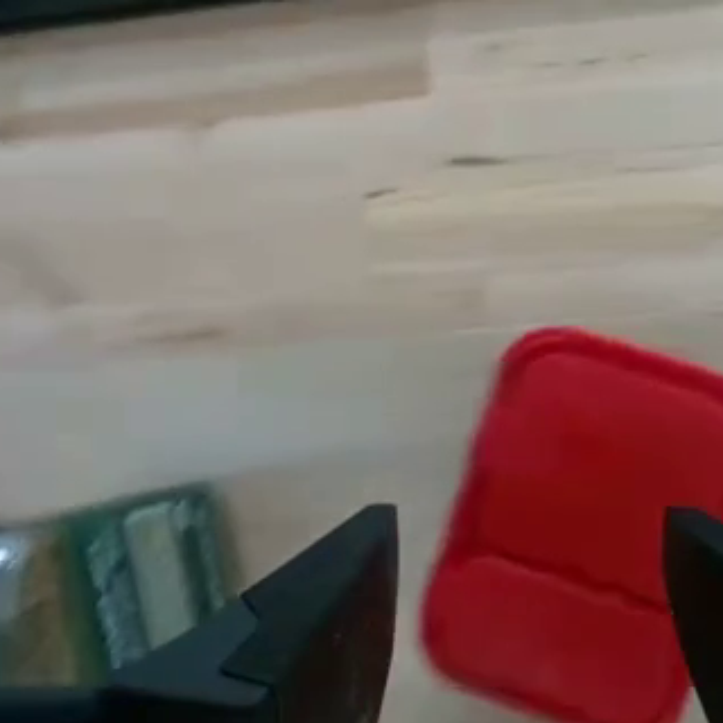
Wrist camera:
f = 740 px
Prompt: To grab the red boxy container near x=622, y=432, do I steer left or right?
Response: Right.

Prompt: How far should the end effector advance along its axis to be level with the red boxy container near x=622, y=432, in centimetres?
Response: Roughly 1.7 centimetres.

